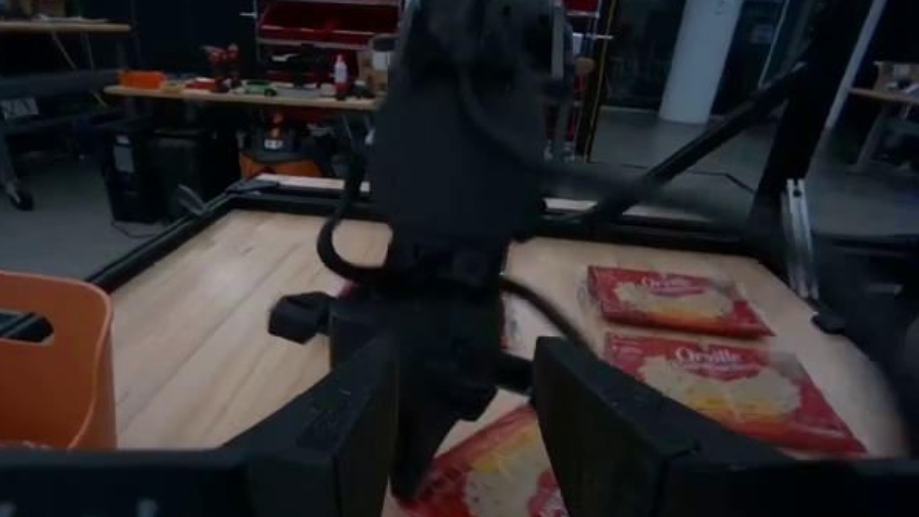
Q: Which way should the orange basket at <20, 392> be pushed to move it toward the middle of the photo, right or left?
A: Right.
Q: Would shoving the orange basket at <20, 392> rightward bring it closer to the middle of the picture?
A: Yes.
